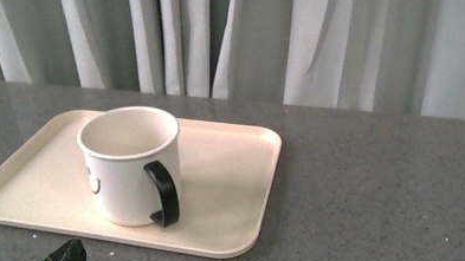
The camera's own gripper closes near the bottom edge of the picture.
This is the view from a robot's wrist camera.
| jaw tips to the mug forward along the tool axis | 26.9 centimetres |
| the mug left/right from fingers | left: 10.2 centimetres |
